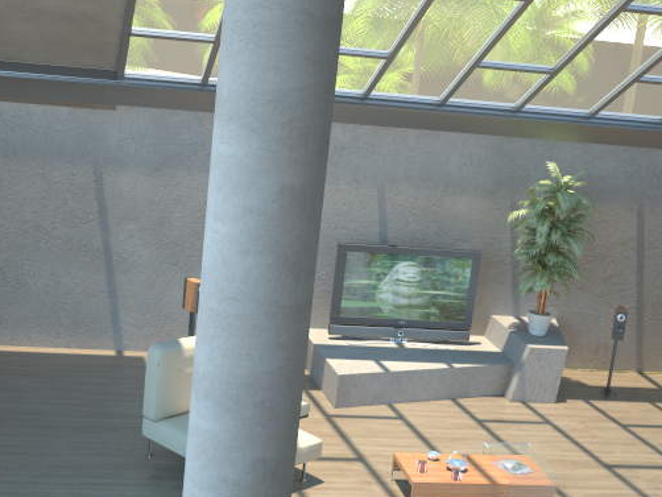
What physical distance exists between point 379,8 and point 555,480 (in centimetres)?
404

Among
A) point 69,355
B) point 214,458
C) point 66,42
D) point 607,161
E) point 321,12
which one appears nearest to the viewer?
point 321,12

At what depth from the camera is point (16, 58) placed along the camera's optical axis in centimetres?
1035

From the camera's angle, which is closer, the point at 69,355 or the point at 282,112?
the point at 282,112

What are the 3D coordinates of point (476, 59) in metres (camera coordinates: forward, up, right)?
(10.32, 1.64, 1.27)

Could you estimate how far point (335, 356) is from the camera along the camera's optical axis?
11918 mm

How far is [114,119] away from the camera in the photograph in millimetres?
11896

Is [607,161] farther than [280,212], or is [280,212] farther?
[607,161]

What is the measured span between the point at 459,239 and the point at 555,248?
1.12m

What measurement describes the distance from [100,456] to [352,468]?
214 centimetres

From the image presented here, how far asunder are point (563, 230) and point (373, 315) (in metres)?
2.18

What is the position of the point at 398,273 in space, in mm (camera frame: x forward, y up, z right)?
(12484, -269, 720)

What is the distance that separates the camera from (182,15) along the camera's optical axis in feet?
31.2

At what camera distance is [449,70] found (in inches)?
417

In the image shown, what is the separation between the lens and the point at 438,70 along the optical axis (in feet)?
34.8

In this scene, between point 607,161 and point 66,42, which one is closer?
point 66,42

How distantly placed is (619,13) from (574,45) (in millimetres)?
683

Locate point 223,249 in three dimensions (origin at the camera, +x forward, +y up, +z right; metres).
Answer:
(3.74, 0.00, -0.34)

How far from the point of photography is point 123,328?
12406mm

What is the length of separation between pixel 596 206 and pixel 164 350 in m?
5.22

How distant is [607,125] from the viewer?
1171 cm

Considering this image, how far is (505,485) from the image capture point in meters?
9.40

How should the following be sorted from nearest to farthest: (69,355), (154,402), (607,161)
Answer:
1. (154,402)
2. (69,355)
3. (607,161)
